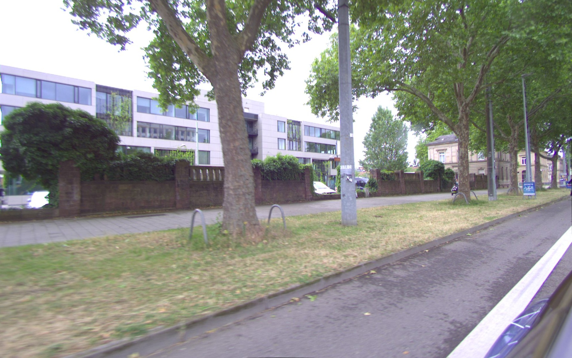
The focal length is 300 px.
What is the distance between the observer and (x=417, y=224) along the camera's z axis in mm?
8934

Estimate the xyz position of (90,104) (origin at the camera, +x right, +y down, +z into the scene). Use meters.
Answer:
(-27.14, -9.66, 41.85)

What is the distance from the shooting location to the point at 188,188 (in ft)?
50.5

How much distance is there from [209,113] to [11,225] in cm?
4635

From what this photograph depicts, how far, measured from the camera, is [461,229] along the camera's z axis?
7.87m

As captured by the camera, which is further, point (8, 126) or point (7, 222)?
point (8, 126)

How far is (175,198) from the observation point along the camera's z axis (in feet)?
49.0

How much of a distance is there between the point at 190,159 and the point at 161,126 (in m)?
36.9

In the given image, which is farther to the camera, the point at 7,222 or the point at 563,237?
the point at 7,222

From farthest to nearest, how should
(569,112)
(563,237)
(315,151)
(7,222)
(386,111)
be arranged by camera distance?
(315,151)
(386,111)
(569,112)
(7,222)
(563,237)

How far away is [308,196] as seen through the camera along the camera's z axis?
2122cm

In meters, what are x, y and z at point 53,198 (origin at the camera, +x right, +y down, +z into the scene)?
(-9.20, 0.89, 11.88)

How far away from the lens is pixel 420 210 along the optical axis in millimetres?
13169

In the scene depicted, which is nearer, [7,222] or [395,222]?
[395,222]

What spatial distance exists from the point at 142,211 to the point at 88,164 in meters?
2.91

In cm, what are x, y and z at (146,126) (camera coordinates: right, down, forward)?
(-2198, -767, 4788)

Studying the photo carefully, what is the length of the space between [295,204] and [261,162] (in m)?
3.38

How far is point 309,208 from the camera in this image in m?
15.0

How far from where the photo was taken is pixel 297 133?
68729 millimetres

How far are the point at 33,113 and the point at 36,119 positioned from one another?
3.75ft

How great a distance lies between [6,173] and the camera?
460 inches

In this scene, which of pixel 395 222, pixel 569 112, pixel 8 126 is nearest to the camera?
pixel 395 222

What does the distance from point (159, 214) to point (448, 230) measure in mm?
10377
